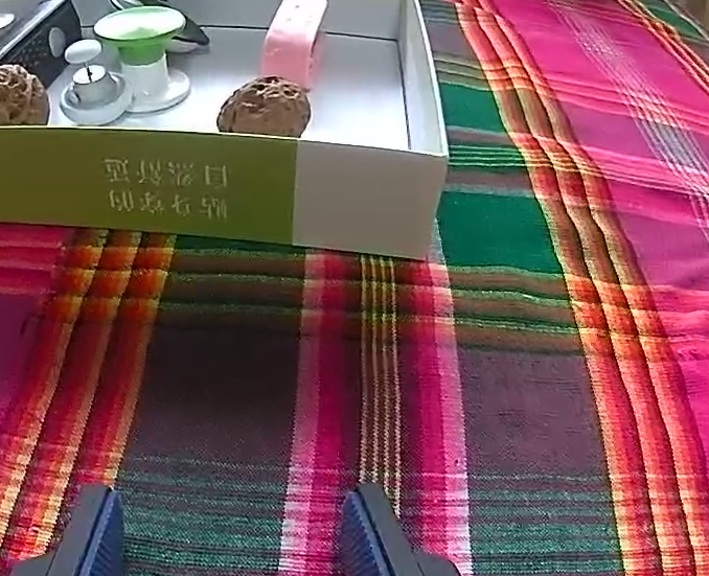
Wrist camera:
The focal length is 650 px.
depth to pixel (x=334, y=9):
11 inches
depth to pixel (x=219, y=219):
7 inches
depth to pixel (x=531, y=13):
14 inches
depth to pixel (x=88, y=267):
7 inches
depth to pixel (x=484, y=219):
8 inches
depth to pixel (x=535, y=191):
8 inches
